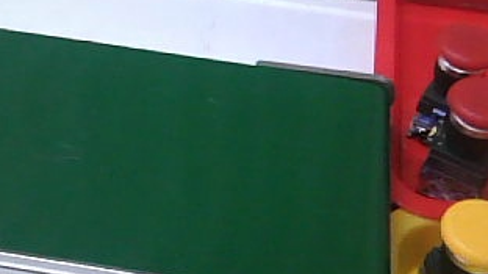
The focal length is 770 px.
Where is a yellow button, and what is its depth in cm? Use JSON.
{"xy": [482, 232], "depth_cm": 35.3}
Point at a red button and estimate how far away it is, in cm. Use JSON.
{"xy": [468, 47], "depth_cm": 44.3}
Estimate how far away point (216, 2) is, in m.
0.59
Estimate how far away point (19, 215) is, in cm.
36.1
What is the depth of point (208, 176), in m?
0.38
